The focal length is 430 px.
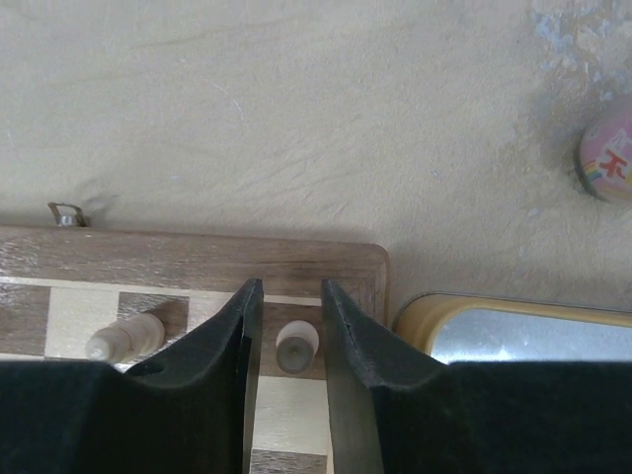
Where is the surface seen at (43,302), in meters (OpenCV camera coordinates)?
(-0.117, 0.028, 0.177)

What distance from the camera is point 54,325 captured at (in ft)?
0.58

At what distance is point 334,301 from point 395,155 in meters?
0.11

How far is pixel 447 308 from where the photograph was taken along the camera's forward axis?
5.93 inches

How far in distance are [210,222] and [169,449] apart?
0.524 feet

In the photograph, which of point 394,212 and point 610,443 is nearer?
point 610,443

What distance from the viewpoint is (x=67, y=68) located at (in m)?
0.21

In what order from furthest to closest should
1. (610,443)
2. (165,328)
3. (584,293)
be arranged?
1. (584,293)
2. (165,328)
3. (610,443)

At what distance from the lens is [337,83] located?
0.690 feet

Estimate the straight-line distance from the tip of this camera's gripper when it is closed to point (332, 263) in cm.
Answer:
3.3

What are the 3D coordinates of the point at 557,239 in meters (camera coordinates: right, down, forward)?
(0.112, 0.001, 0.204)

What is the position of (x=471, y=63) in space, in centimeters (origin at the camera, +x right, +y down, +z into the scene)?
(7.5, -8.4, 21.1)

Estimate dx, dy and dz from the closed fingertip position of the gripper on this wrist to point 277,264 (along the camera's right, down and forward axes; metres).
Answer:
(-0.007, -0.006, 0.029)

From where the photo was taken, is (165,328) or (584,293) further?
(584,293)

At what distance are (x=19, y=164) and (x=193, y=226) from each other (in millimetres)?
95

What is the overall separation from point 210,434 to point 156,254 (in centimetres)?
13.0

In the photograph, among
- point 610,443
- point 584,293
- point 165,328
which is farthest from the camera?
point 584,293

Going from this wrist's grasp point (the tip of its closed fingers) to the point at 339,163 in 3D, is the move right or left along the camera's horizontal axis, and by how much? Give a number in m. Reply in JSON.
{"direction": "right", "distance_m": 0.019}

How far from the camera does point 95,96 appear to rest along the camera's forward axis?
0.21 metres

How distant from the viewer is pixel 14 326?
177 mm

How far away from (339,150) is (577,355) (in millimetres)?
128

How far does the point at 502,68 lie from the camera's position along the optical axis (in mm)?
210

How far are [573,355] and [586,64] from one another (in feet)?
0.47

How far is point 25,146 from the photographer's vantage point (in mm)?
208

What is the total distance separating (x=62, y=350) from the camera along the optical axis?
0.18 m

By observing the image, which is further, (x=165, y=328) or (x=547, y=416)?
(x=165, y=328)

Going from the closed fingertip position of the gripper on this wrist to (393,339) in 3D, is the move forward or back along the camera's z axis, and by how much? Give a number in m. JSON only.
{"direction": "back", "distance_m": 0.056}
